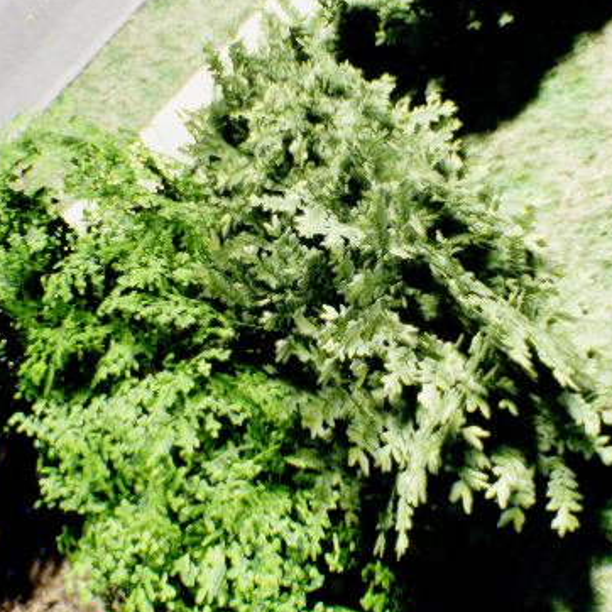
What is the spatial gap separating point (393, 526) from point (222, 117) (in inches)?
129

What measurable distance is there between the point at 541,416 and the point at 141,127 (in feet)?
18.2

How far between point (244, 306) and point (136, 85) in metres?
4.32

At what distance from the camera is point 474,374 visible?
2941 mm

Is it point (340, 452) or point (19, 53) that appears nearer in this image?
point (340, 452)

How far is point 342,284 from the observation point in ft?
10.1

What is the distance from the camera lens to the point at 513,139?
4.20 m

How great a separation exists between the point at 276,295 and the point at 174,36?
4596 millimetres

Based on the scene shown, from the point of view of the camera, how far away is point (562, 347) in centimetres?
299

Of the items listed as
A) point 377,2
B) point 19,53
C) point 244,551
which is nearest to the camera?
point 244,551

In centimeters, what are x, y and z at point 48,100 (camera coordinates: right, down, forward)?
(-371, -300, 776)

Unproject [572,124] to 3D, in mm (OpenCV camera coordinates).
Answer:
(2083, -1425, 3988)

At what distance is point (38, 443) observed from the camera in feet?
11.1

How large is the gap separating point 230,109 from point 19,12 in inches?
296

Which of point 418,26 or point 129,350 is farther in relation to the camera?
point 418,26

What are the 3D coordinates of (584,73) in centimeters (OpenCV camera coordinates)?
(222, -186, 402)

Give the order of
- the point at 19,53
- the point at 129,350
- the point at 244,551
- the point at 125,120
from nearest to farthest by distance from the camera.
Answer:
the point at 244,551 < the point at 129,350 < the point at 125,120 < the point at 19,53

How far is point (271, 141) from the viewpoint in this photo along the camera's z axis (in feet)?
12.3

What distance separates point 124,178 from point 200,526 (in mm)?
2639

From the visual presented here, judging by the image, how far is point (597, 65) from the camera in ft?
13.1

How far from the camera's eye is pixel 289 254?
11.3 feet

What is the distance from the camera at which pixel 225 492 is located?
280cm

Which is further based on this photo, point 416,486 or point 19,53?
point 19,53
